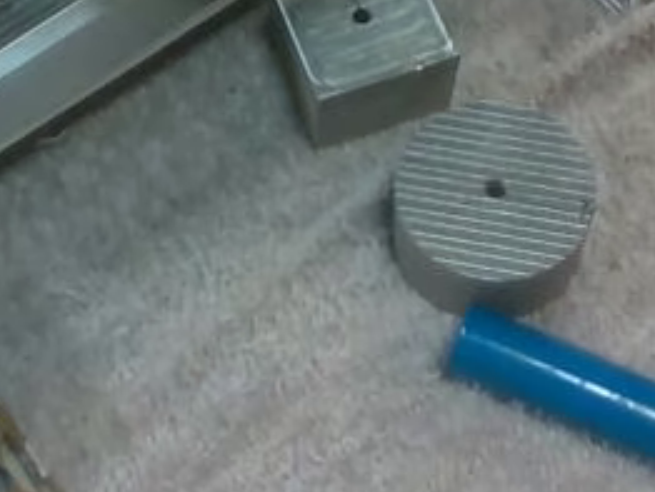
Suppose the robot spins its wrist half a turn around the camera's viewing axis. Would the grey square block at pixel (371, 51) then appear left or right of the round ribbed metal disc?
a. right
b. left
a

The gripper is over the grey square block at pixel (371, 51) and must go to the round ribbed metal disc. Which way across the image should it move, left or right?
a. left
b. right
b

